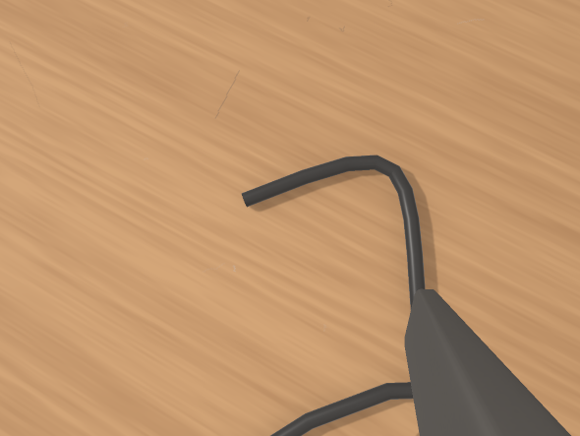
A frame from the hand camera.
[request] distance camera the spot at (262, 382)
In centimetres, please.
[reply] Around 19.1 centimetres
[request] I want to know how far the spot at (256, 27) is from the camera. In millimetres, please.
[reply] Around 217 millimetres
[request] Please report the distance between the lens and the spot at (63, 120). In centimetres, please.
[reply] Around 21.6 centimetres
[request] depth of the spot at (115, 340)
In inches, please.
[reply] Around 7.8 inches
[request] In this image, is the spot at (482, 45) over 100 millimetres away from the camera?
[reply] Yes
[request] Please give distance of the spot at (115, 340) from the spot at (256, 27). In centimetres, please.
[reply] Around 14.1 centimetres
